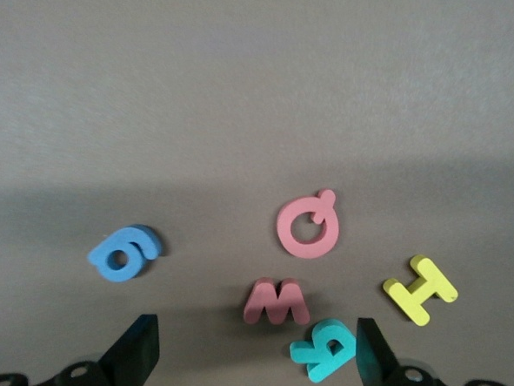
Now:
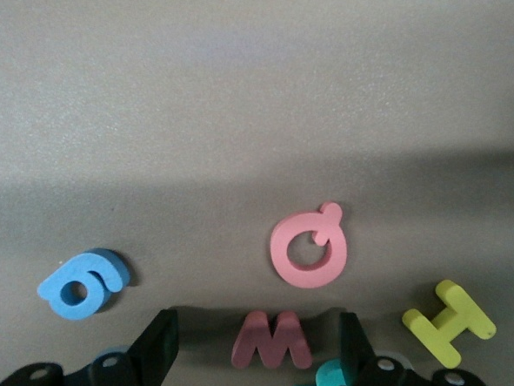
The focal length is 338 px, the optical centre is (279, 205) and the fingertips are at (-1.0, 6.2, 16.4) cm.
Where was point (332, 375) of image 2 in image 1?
[325, 331]
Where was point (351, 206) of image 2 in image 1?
[343, 192]
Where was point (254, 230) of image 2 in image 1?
[264, 211]
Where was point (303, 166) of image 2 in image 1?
[305, 160]
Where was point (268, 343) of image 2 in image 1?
[274, 304]
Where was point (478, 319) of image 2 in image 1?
[444, 286]
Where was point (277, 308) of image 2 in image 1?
[281, 275]
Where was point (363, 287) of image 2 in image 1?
[351, 258]
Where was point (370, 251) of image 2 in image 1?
[358, 229]
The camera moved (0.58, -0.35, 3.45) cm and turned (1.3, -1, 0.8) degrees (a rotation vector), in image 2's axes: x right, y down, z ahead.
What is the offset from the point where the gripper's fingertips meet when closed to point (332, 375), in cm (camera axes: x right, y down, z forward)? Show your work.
Same point in image 1: (325, 331)
Lens distortion: small
Corrected for the turn = (325, 331) rotated by (-1.3, 1, -0.8) degrees = (333, 339)
Parallax in y = 339 − 375 = -36 px
Pixels from centre = 339 − 205 = 134 px
Depth = (focal length × move down − pixels from centre × move ahead) / parallax = (338 × (-0.35) − 134 × 3.45) / (-36) = (-118.3 − 462.3) / (-36) = -580.6 / (-36) = 16.1 cm
Right of the camera = (x − centre x) × depth / focal length = (332 − 279) × 16.1 / 338 = 2.5 cm
Down from the camera = (y − centre y) × depth / focal length = (375 − 205) × 16.1 / 338 = 8.1 cm
Offset = (right, down, depth) − fingertips = (2.5, 8.1, 16.1) − (-1.0, 6.2, 16.4) = (3.5, 1.9, -0.3) cm
Would the fingertips close on that exact spot? no
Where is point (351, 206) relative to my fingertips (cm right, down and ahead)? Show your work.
Same point in image 1: (343, 192)
Lens distortion: small
Corrected for the turn = (343, 192) rotated by (-1.3, 1, -0.8) degrees = (349, 199)
Parallax in y = 199 − 206 = -7 px, too small to triangulate
Depth ≈ 14.8 cm
Right of the camera = (x − centre x) × depth / focal length = (351 − 279) × 14.8 / 338 = 3.2 cm
Down from the camera = (y − centre y) × depth / focal length = (206 − 205) × 14.8 / 338 = 0.0 cm
Offset = (right, down, depth) − fingertips = (3.2, 0.0, 14.8) − (-1.0, 6.2, 16.4) = (4.2, -6.2, -1.6) cm
Would the fingertips close on that exact spot? no
